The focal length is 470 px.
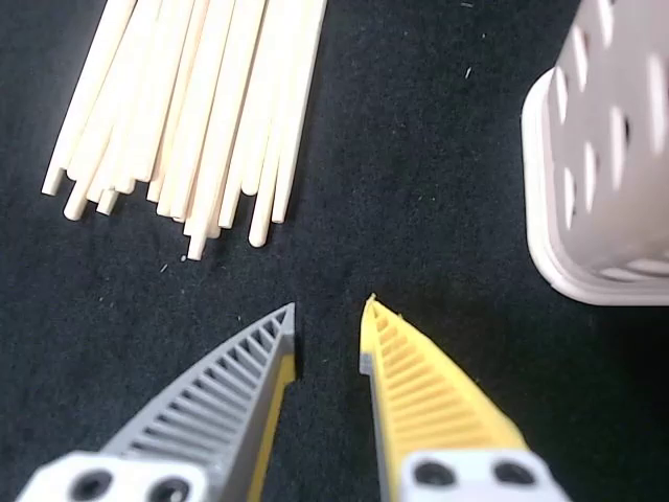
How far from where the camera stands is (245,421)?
0.091 meters

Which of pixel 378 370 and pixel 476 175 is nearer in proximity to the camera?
pixel 378 370

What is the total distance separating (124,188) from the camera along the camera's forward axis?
0.168m

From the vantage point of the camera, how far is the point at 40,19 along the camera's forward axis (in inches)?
7.84

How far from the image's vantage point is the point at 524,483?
2.56 inches

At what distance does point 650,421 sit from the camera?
12.7cm

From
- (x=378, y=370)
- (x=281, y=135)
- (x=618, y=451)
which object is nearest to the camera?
(x=378, y=370)

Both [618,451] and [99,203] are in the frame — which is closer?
[618,451]

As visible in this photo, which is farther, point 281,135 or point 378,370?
point 281,135

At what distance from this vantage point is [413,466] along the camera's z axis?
0.219 ft

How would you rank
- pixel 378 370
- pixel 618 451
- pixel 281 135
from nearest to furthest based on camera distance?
1. pixel 378 370
2. pixel 618 451
3. pixel 281 135

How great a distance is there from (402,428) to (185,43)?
155mm

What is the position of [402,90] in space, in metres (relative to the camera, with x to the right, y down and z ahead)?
(0.027, -0.051, 0.159)

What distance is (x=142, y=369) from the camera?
0.160 meters

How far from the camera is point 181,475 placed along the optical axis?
74mm

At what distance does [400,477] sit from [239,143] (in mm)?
124

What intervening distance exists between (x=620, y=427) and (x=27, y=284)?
7.78 inches

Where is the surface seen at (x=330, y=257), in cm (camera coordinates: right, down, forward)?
(0.2, 0.4, 15.3)

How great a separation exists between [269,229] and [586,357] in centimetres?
10.2

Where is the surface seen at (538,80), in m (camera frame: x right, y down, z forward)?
(0.067, -0.051, 0.149)

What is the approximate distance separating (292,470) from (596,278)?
0.102m

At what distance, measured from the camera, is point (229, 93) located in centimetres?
16.8

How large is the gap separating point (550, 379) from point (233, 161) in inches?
4.67
